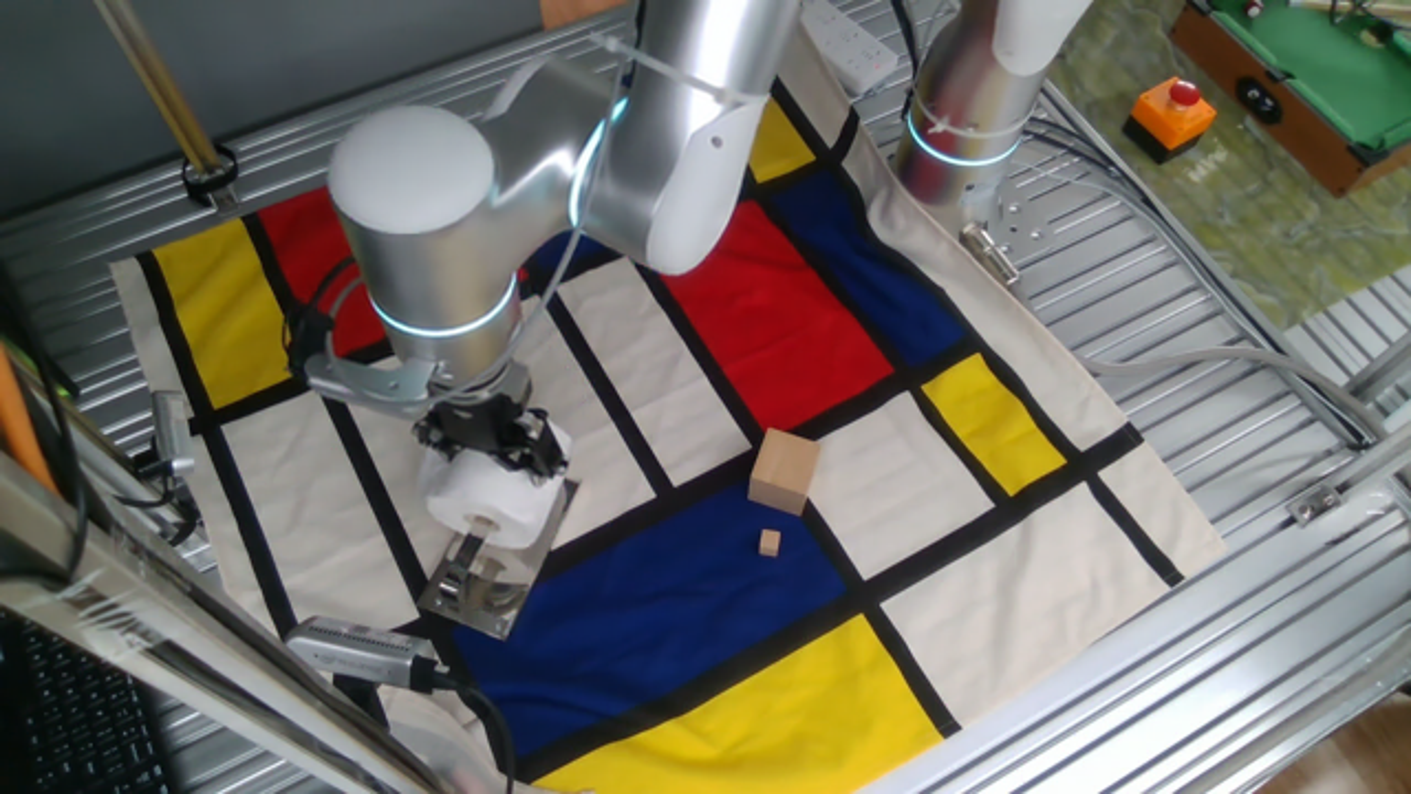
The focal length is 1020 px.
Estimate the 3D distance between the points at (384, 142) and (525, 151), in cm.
9.1
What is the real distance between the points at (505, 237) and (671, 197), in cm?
10.9
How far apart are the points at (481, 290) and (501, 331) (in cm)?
6.1
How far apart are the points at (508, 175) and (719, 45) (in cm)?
14.9
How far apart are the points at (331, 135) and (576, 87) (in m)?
0.17
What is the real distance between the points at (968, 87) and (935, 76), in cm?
4.1
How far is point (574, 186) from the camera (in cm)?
65.5
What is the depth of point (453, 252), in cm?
61.6
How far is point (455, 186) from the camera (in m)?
0.57
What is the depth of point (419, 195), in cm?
56.5
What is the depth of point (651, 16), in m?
0.62
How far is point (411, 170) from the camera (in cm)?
55.7
